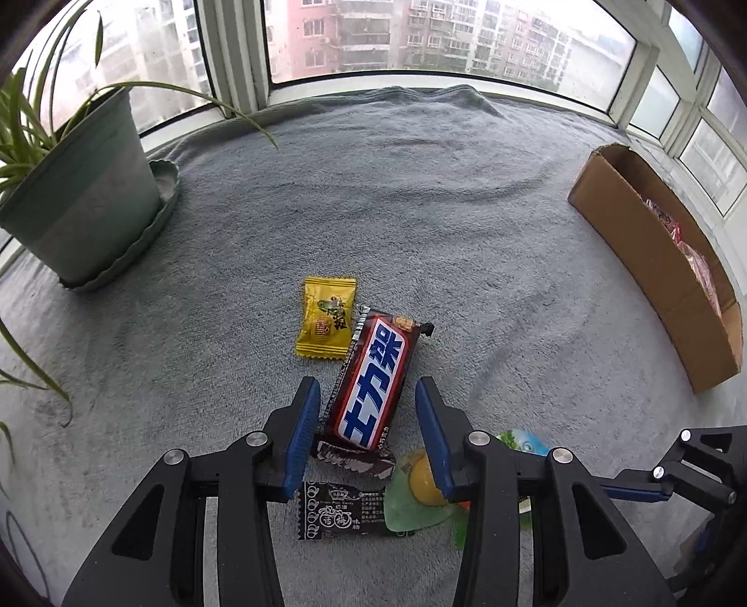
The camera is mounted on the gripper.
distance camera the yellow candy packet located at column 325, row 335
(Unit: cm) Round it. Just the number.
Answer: 14
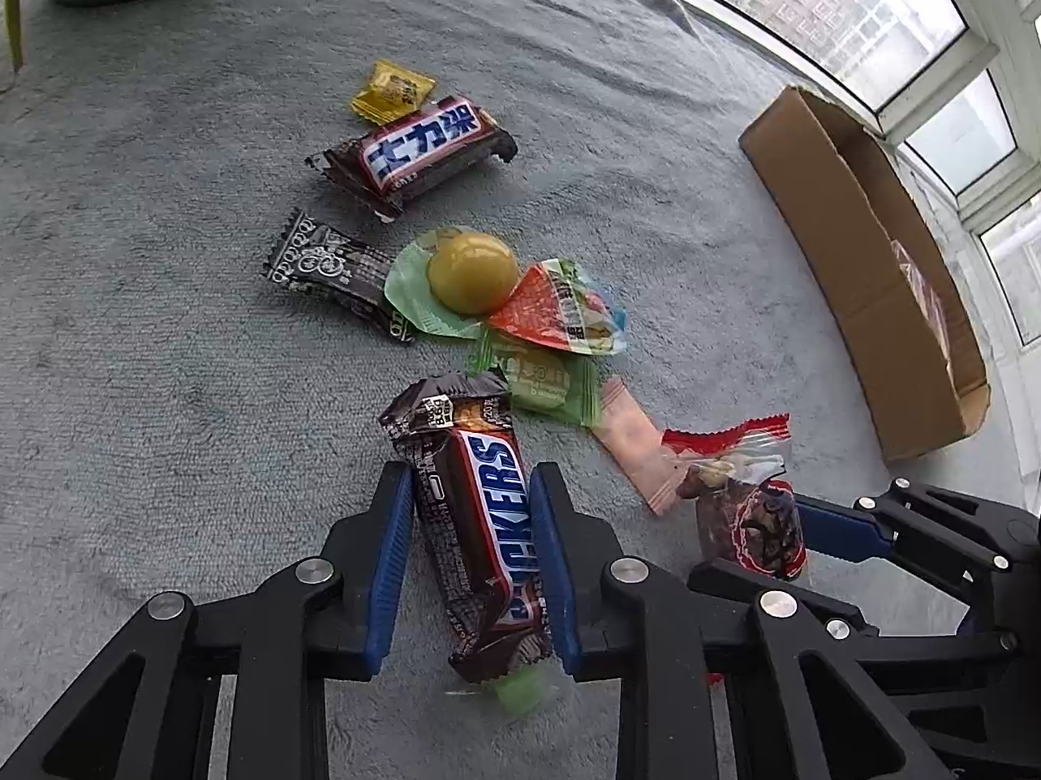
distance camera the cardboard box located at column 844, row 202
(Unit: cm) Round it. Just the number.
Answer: 23
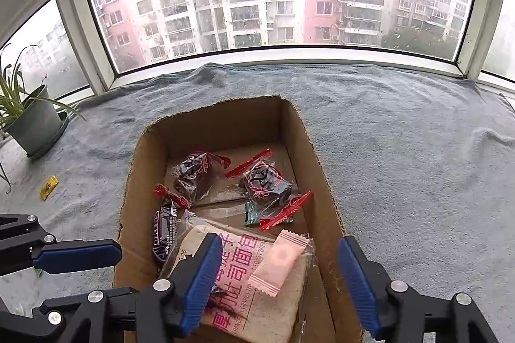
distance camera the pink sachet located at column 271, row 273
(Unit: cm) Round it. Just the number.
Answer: 15
